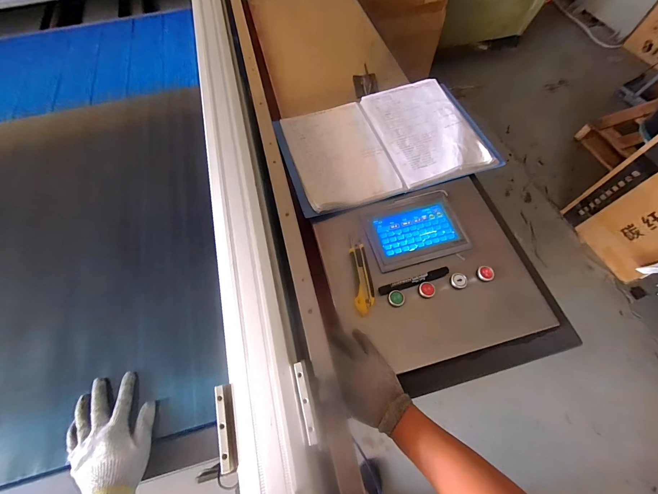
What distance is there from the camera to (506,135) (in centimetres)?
173.4

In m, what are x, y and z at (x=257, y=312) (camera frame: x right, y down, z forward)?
(-0.099, 0.091, 0.388)

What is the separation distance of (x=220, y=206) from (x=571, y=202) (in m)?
1.650

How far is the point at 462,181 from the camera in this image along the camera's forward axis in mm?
638

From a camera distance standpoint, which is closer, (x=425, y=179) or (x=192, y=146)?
(x=425, y=179)

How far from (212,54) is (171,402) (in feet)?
2.453

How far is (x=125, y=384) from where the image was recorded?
0.445 m

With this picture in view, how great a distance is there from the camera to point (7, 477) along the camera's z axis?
0.405 meters

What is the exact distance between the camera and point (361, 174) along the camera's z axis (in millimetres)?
639

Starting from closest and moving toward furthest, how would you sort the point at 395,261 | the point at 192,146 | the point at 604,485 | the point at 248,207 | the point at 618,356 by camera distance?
the point at 248,207
the point at 395,261
the point at 192,146
the point at 604,485
the point at 618,356

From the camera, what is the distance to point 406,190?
2.026 feet

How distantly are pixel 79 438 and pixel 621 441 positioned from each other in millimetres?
1613

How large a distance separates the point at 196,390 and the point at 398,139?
2.176ft

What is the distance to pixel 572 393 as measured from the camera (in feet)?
3.516

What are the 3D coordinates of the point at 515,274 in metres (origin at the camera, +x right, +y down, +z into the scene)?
(0.353, 0.052, 0.531)

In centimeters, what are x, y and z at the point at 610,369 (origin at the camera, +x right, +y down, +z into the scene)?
(109.7, 47.7, 109.1)

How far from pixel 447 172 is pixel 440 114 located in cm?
18.7

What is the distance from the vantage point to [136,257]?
0.566 metres

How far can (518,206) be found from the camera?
144.4 cm

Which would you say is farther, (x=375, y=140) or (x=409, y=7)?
(x=409, y=7)

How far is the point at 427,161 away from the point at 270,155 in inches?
13.89

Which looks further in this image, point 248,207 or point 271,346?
point 248,207

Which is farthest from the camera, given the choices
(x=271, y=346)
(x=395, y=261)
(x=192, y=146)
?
(x=192, y=146)
